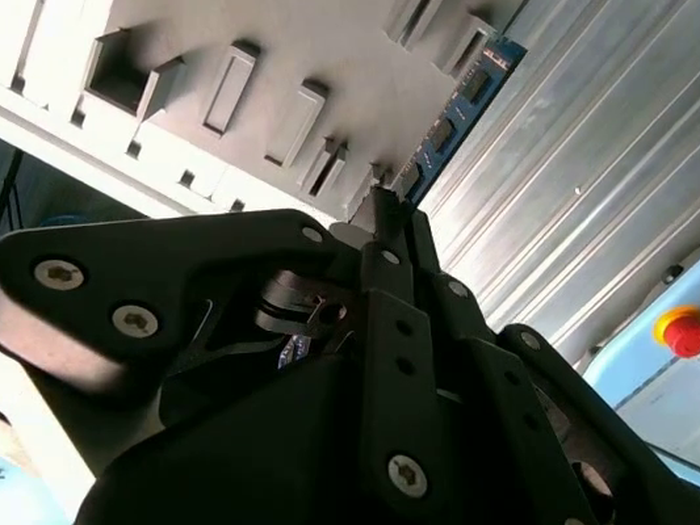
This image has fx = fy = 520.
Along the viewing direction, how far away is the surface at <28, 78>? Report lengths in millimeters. Looks like 335 mm.
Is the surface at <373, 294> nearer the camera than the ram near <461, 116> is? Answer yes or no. Yes
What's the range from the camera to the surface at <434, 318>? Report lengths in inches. Its depth is about 4.7 in.
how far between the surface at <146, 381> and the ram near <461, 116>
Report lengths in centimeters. Just about 11.5 cm.
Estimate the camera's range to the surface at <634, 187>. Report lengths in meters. The camera is 0.363 m from the surface at <634, 187>.
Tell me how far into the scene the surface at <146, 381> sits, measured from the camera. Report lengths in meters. 0.073 m from the camera.
